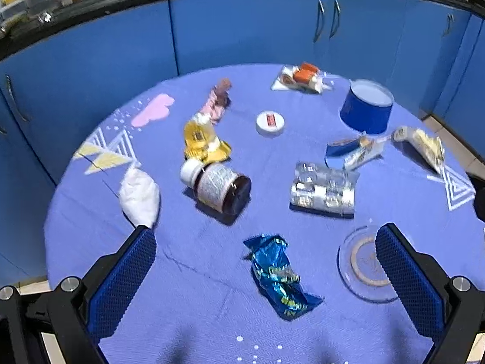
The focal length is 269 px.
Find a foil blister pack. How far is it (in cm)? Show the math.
Position in the image: (322, 191)
Opposite edges: (292, 183), (354, 195)
Size in the image = √((354 − 292)² + (195 − 183)²) = 63 px
True size ≈ 7.5 cm
Depth = focal length × true size / size in the image = 269 × 7.5 / 63 = 32.0 cm
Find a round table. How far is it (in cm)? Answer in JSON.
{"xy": [101, 224], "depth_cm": 24.6}
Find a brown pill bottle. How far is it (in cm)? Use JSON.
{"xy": [218, 187], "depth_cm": 24.6}
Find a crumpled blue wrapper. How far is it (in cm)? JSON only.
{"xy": [281, 275], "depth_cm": 20.3}
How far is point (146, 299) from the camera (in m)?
0.20
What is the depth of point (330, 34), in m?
0.64
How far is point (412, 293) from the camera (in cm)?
7.3
